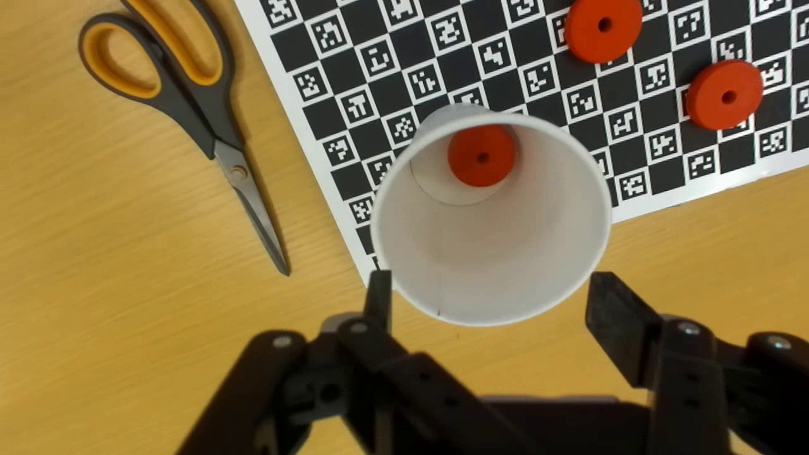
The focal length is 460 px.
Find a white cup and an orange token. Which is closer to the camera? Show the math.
White cup: pixel (500, 253), depth ≈ 22.6 cm
Orange token: pixel (468, 165), depth ≈ 26.0 cm
Comparison: 22.6 < 26.0
Answer: white cup
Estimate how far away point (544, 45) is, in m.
0.25
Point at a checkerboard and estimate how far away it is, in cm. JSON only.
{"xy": [328, 114], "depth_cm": 26.4}
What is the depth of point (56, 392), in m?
0.39
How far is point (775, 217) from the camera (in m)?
0.32
